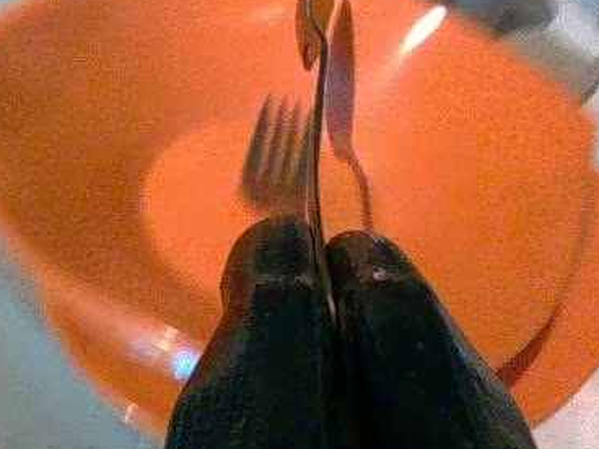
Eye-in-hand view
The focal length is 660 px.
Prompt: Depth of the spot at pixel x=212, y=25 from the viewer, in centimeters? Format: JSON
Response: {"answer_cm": 23.4}

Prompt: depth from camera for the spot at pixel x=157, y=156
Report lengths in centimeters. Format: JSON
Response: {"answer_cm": 22.1}

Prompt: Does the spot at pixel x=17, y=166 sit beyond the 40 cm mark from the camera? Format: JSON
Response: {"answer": false}

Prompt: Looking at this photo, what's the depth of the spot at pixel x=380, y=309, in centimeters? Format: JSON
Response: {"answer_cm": 7.2}

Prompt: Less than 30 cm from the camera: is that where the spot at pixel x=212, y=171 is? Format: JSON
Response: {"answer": true}

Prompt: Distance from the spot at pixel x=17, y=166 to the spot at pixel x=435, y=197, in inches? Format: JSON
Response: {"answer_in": 5.2}

